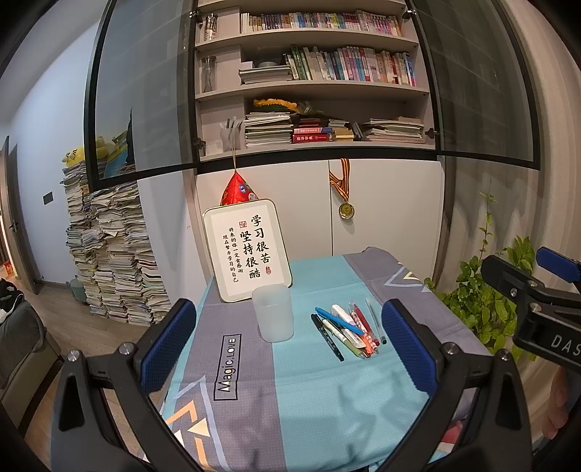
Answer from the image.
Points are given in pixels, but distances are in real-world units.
range the spot at pixel (456, 194) to the spot at pixel (170, 385): 1205 millimeters
range the spot at pixel (368, 394) to the spot at pixel (177, 273): 873 millimeters
range the spot at pixel (102, 228) to the spot at pixel (274, 362): 1185 millimeters
